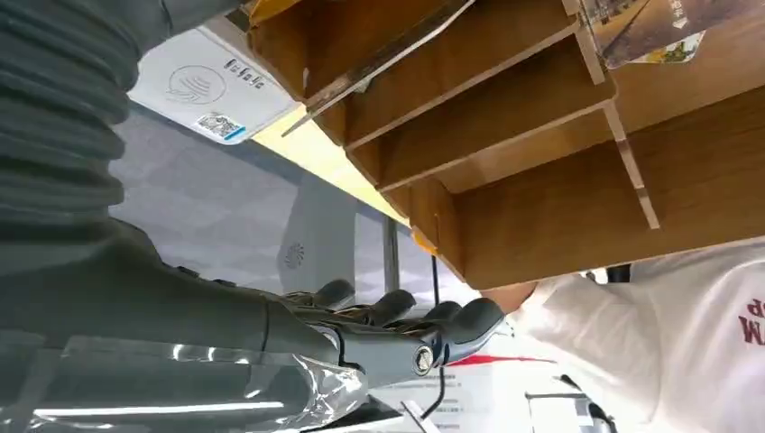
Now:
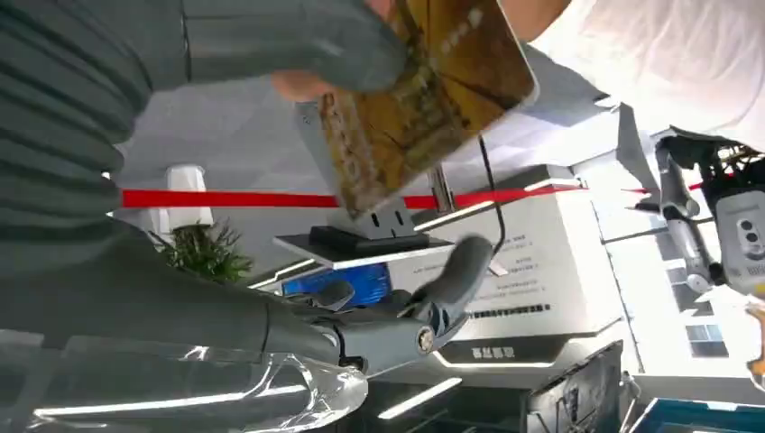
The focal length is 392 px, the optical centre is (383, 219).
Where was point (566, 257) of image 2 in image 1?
[491, 407]
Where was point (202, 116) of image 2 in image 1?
[175, 209]
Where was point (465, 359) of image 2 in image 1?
out of view
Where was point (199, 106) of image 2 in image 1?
[177, 201]
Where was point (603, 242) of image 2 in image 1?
[527, 396]
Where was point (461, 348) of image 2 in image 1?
out of view
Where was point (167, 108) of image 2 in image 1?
[143, 195]
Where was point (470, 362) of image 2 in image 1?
out of view
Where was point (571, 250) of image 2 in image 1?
[497, 400]
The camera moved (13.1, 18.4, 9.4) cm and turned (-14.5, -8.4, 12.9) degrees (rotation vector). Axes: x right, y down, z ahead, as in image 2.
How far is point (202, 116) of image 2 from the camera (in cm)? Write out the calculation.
In image 1: (175, 209)
Lens distortion: small
With the camera's turn undone = (175, 209) rotated by (14.5, 8.4, -12.9) degrees = (232, 151)
Disparity in y = 151 − 116 = 35 px
Pixels from centre = 151 − 219 = -68 px
Depth = (focal length × move down − pixels from centre × move ahead) / disparity = (392 × 18.4 − (-68) × 9.4) / 35 = (7212.8 − (-639.2)) / 35 = 7852 / 35 = 224.3 cm
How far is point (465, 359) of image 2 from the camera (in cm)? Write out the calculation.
In image 1: out of view, so can't triangulate
Estimated depth ≈ 583.5 cm
